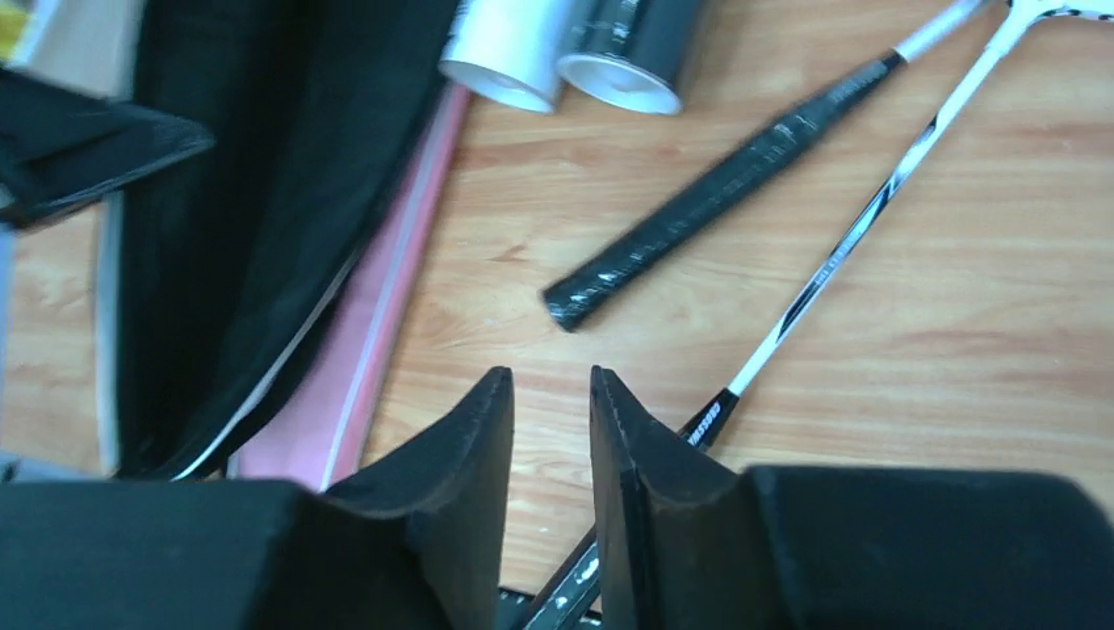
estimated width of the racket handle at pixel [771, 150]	2.1 cm
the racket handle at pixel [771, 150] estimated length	20.6 cm
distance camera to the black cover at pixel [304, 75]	35.5 cm
